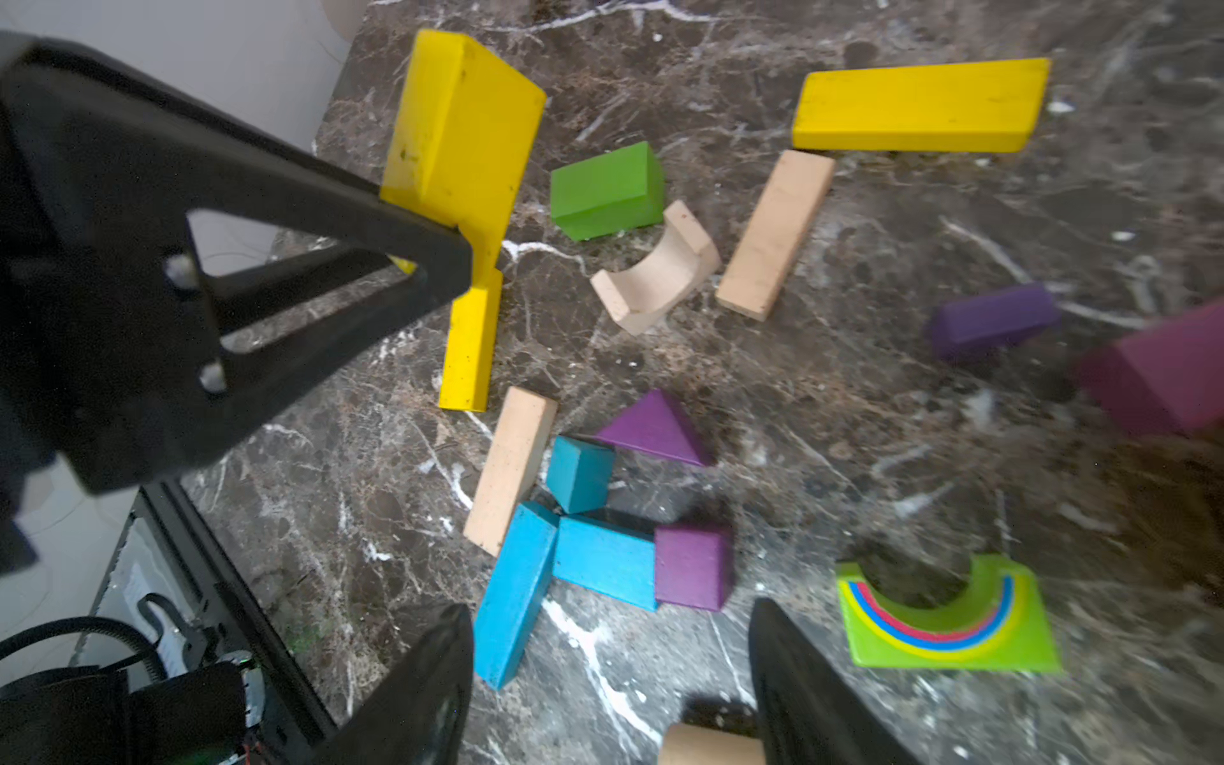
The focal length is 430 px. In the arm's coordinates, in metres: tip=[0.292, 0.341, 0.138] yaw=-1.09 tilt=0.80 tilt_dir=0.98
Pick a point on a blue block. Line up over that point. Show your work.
Blue block: at (607, 559)
Where the gripper would land: (714, 558)
Error right in the image: about -0.057 m
Error up in the image: about -0.006 m
Image right, in the arm's axes = (cos(yaw), sin(yaw)) = (cos(-1.09), sin(-1.09)) = (0.462, -0.887)
Image up, in the arm's axes = (-sin(yaw), cos(yaw)) = (0.887, 0.462)
Move = error right * image right + error up * image up = -0.057 * (0.462, -0.887) + (-0.006) * (0.887, 0.462) = (-0.032, 0.048) m
Target = tip + move = (0.292, 0.341) + (-0.032, 0.048) = (0.260, 0.389) m
Length of the move = sqrt((-0.032)^2 + 0.048^2) = 0.058 m
Lined up before moving (within 0.02 m)? 0.058 >= 0.02, so no
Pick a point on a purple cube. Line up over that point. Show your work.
Purple cube: at (693, 565)
Where the gripper would land: (714, 558)
Error right in the image: about -0.009 m
Error up in the image: about -0.003 m
Image right, in the arm's axes = (cos(yaw), sin(yaw)) = (cos(-1.09), sin(-1.09)) = (0.462, -0.887)
Image up, in the arm's axes = (-sin(yaw), cos(yaw)) = (0.887, 0.462)
Move = error right * image right + error up * image up = -0.009 * (0.462, -0.887) + (-0.003) * (0.887, 0.462) = (-0.007, 0.007) m
Target = tip + move = (0.292, 0.341) + (-0.007, 0.007) = (0.285, 0.348) m
Length of the move = sqrt((-0.007)^2 + 0.007^2) = 0.010 m
Lined up before moving (within 0.02 m)? 0.010 < 0.02, so yes
